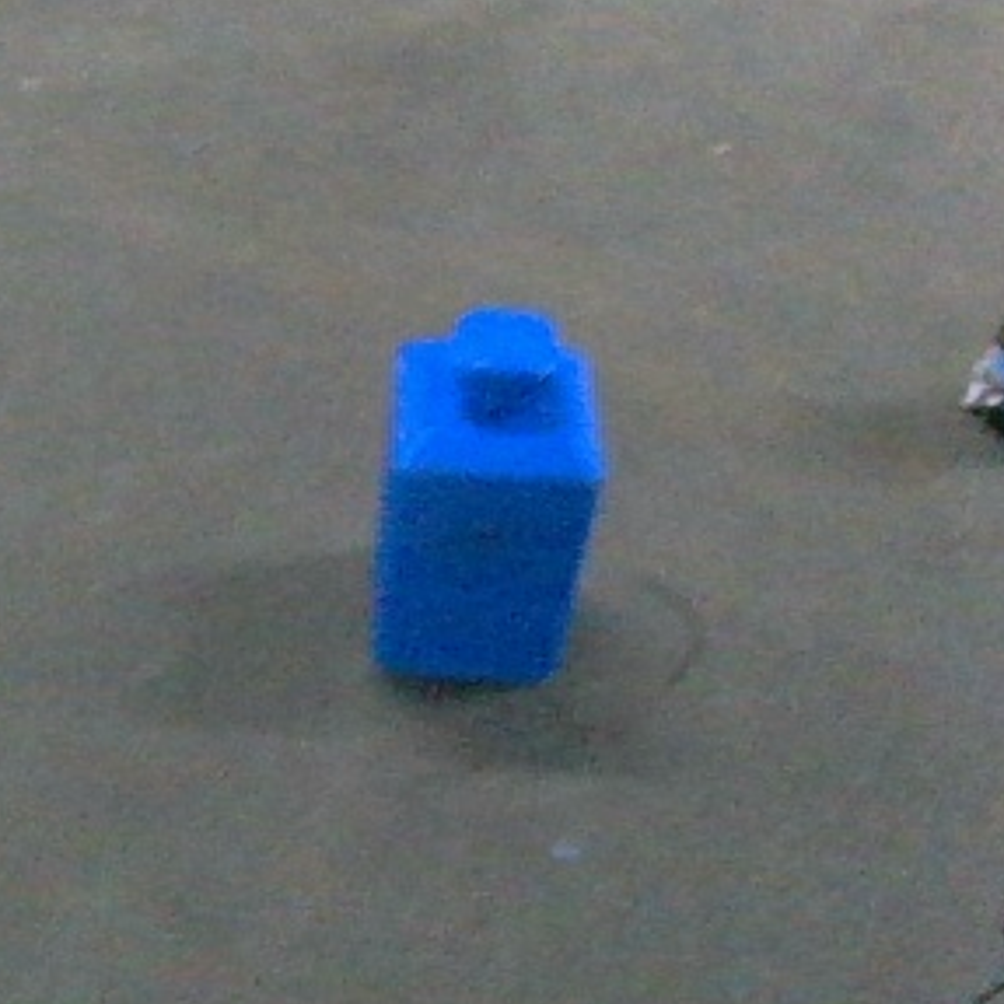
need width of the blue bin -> About 47 millimetres
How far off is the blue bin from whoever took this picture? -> About 314 millimetres
